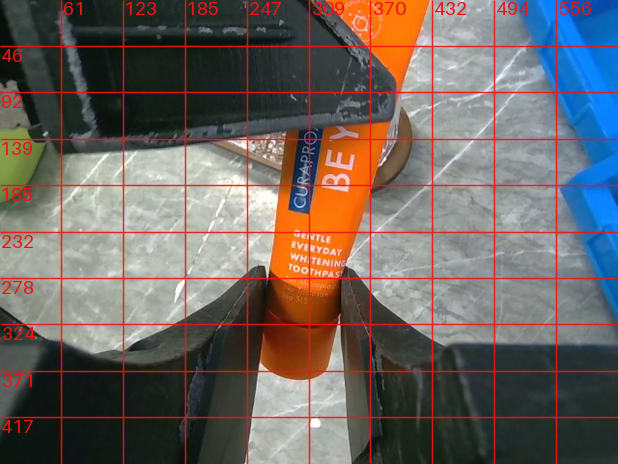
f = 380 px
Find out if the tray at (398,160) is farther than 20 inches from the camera No.
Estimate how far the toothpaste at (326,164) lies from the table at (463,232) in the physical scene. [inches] 9.1 inches.
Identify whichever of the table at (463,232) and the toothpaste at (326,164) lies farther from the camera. The table.
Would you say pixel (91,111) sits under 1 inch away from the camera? No.
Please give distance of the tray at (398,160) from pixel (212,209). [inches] 7.4 inches.
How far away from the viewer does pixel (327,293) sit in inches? 5.3 inches.
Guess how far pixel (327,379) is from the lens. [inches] 12.6 inches.
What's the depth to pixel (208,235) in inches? 14.9 inches.
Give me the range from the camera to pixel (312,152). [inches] 4.8 inches.
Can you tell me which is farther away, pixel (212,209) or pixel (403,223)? Pixel (212,209).
